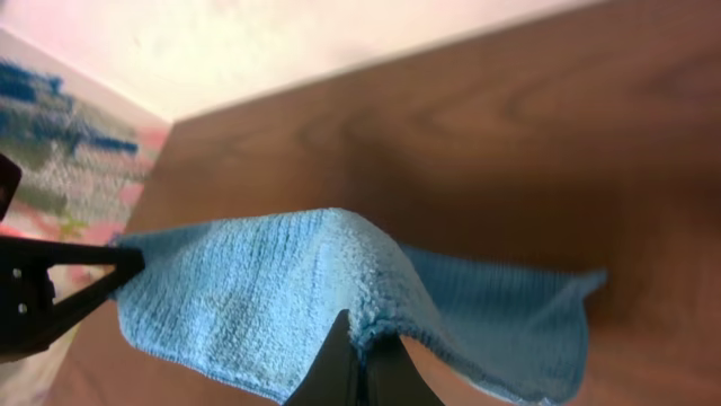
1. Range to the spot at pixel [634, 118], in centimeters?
26.3 cm
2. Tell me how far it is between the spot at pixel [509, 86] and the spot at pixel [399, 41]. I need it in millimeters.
167 mm
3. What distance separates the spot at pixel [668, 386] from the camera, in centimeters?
20.2 cm
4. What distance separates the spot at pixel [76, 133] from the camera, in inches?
36.7 in
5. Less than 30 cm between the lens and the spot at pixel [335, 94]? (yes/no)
no
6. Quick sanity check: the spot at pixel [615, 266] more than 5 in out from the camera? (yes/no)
yes
